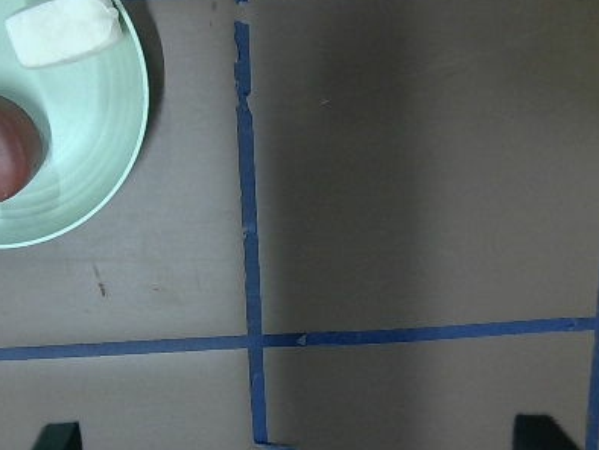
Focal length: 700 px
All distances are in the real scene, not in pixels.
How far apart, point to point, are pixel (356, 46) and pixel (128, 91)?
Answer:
~14.4 centimetres
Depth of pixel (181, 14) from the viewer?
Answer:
Looks like 42.3 centimetres.
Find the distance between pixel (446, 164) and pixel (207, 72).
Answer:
About 16.6 centimetres.
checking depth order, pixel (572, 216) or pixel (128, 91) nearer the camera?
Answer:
Pixel (128, 91) is closer to the camera.
